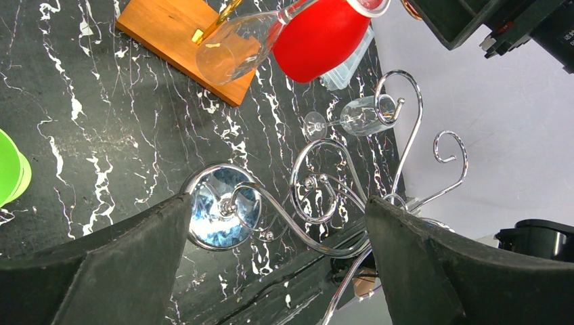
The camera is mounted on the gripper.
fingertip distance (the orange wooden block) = 15.9 inches
